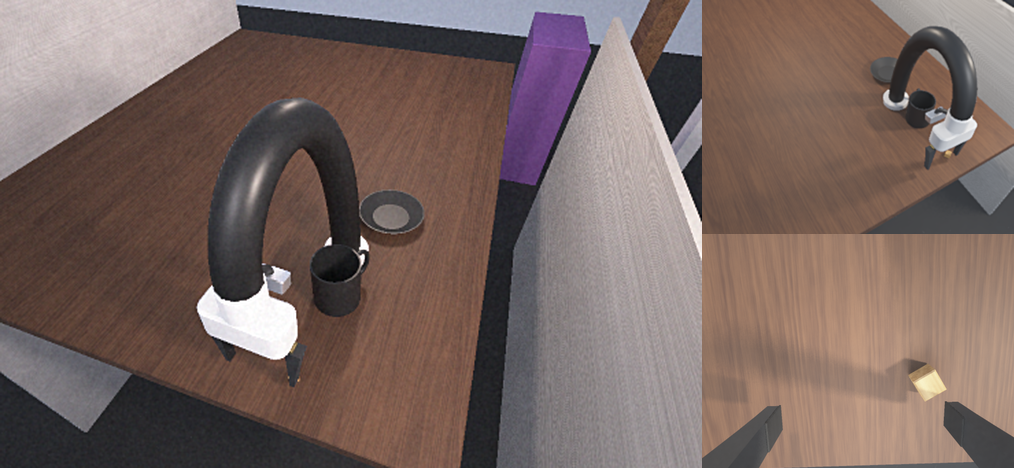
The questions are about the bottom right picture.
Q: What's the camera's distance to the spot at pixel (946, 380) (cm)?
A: 16.2
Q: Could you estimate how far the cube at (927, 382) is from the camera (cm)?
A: 14.5
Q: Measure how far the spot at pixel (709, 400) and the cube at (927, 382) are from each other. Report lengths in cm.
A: 16.1
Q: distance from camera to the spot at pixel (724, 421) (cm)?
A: 17.0
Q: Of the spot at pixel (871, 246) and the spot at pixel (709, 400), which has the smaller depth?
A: spot at pixel (871, 246)
